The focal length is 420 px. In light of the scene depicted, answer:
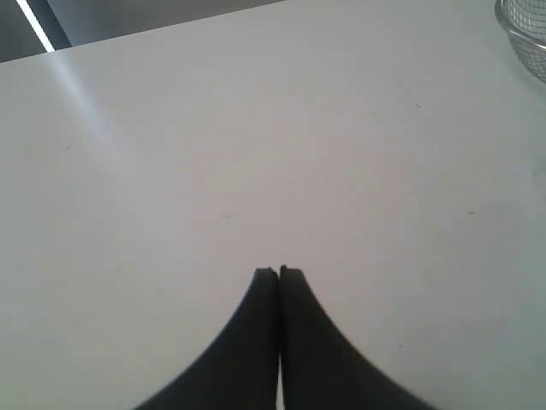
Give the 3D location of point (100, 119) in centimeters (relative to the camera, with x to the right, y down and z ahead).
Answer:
(-19.6, -9.7, 48.1)

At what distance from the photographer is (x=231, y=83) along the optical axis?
487 mm

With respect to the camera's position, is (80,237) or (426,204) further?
(80,237)

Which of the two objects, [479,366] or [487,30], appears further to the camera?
[487,30]

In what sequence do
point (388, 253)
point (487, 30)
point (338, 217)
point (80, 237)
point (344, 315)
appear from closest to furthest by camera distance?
1. point (344, 315)
2. point (388, 253)
3. point (338, 217)
4. point (80, 237)
5. point (487, 30)

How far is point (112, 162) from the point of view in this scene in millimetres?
412

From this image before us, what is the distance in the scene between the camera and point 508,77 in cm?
39.3

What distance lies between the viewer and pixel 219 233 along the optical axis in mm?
317

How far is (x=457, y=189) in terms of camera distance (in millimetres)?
306

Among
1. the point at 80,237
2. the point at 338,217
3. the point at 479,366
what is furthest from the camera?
the point at 80,237

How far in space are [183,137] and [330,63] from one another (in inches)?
7.51

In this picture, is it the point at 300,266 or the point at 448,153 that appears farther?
the point at 448,153

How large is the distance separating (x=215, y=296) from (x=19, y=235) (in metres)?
0.194

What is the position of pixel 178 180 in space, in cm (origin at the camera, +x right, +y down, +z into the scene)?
(-8.4, -2.2, 37.4)

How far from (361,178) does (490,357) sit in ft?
0.508

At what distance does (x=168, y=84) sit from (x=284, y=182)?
10.00 inches

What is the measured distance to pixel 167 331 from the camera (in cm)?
26.6

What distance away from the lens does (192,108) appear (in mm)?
462

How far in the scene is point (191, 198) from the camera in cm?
35.3

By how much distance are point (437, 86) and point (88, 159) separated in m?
0.350

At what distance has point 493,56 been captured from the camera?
425 millimetres

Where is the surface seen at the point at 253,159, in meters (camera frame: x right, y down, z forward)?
(-0.017, -0.041, 0.376)

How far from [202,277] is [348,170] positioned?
0.143 m
